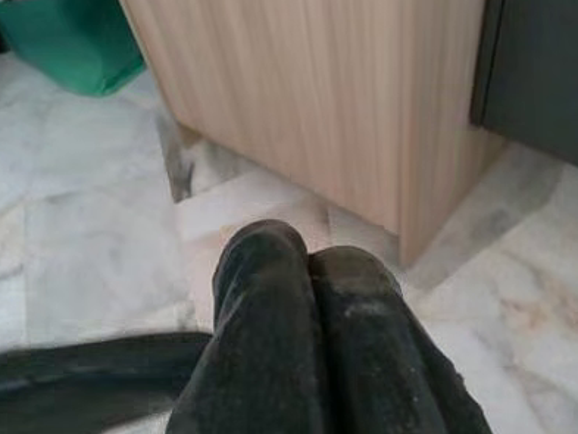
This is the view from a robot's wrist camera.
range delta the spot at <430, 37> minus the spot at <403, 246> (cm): -27.1
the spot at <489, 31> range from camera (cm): 79.0
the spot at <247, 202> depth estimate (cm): 118.5
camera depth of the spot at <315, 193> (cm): 117.1
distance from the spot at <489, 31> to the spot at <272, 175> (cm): 54.5
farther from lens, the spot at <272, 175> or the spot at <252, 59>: spot at <272, 175>
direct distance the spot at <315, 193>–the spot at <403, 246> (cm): 25.7
